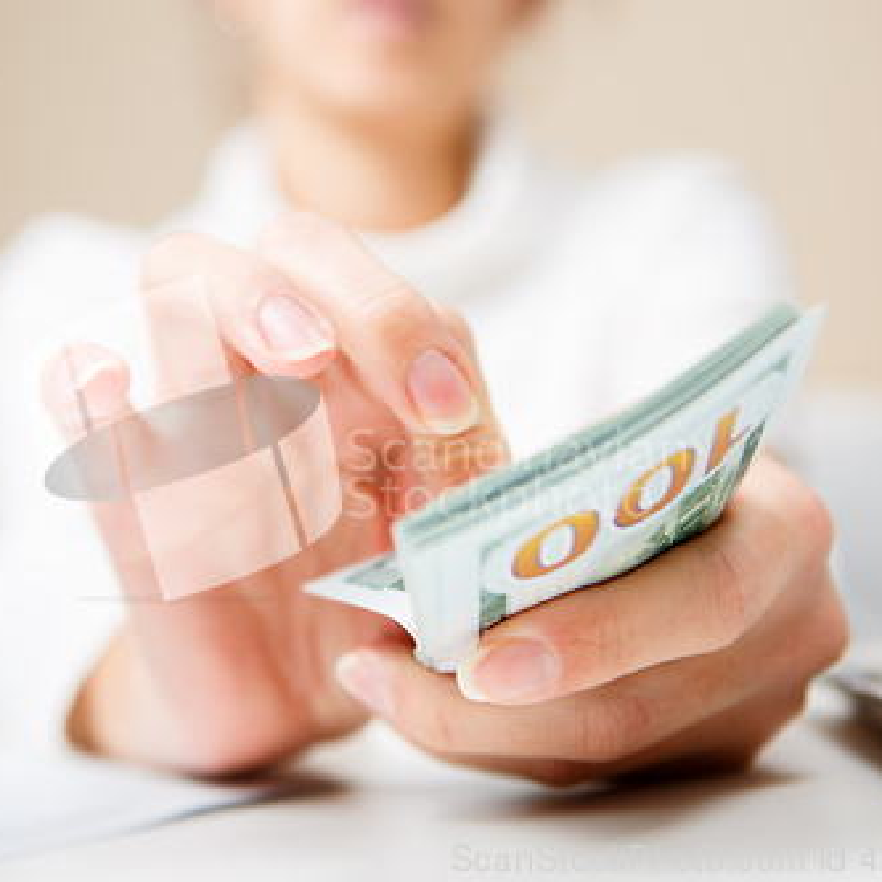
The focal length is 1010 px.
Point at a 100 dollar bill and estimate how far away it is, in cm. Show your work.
Pixel: (586, 501)
Edges: (364, 607), (819, 327)
Size in pixels = √((819 - 364)² + (607 - 327)²) = 534 px
Real size ≈ 9.7 cm
Distance = focal length · real size / size in pixels = 1010 · 9.7 / 534 = 18.3 cm
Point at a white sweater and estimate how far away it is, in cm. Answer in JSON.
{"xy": [488, 258], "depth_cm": 50.3}
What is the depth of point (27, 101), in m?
0.531
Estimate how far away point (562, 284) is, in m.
0.506
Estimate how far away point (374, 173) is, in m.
0.543
